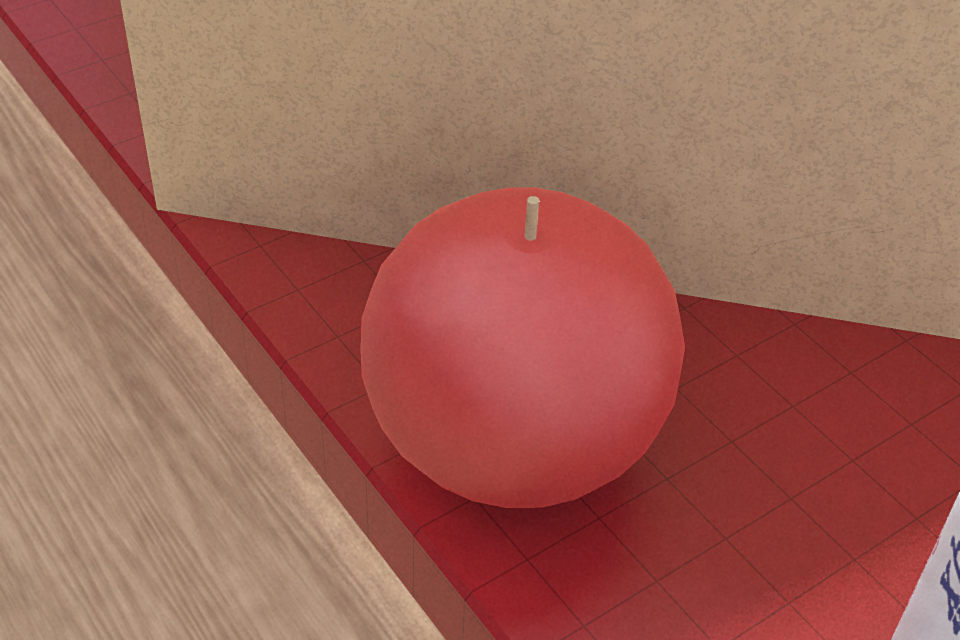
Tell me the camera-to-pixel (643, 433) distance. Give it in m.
It's roughly 0.301 metres from the lens.
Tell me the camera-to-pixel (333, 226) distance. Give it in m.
It's roughly 0.390 metres from the lens.
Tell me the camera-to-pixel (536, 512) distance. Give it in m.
It's roughly 0.328 metres from the lens.
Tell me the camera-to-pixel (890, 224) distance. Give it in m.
It's roughly 0.351 metres from the lens.
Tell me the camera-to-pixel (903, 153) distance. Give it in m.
It's roughly 0.335 metres from the lens.
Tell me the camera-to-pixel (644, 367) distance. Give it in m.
It's roughly 0.292 metres from the lens.
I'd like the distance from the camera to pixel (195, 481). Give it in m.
Approximately 1.240 metres.
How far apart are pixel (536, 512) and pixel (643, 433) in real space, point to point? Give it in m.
Around 0.041 metres.
